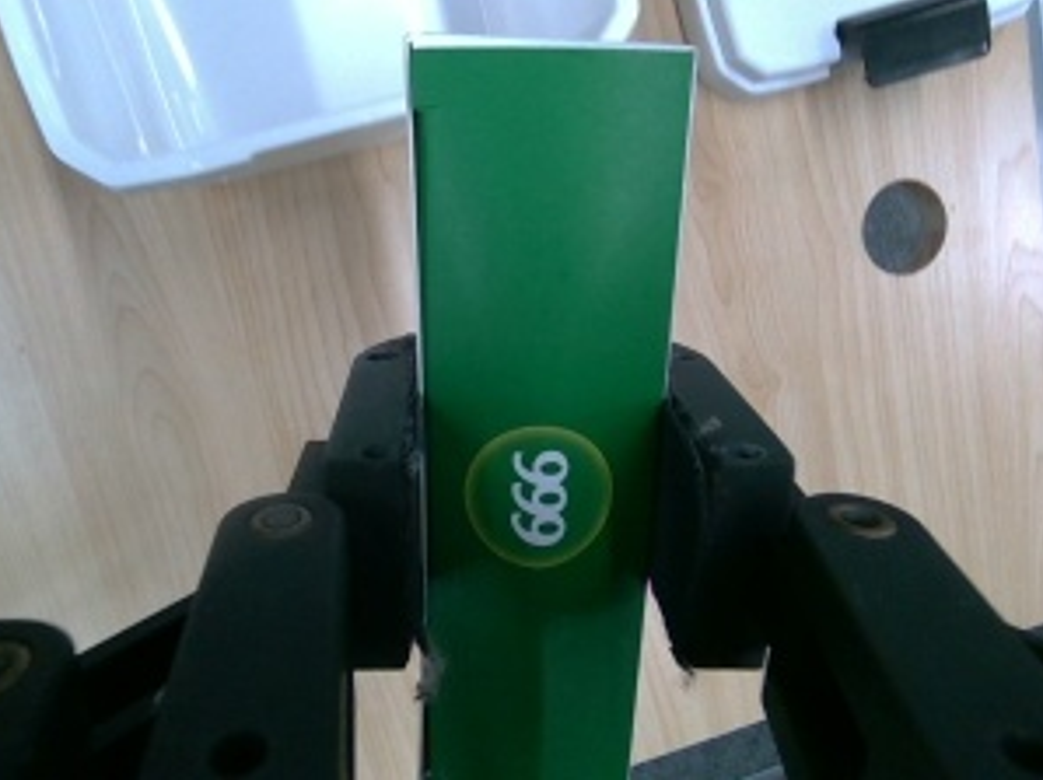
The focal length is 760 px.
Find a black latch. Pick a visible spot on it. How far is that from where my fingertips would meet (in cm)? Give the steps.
Where the fingertips would meet: at (524, 404), depth ≈ 11.2 cm
Black latch: at (922, 36), depth ≈ 34.2 cm
Forward = object depth - fingertip depth = 34.2 - 11.2 = 23.0 cm
Right of the fingertips ≈ 19.9 cm
Down from the fingertips ≈ -15.3 cm
Total distance = √(forward² + right² + down²) = √(23.0² + 19.9² + (-15.3)²) = 34.0 cm
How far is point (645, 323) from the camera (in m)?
0.086
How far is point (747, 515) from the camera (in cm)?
7.7
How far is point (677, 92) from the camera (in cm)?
7.8
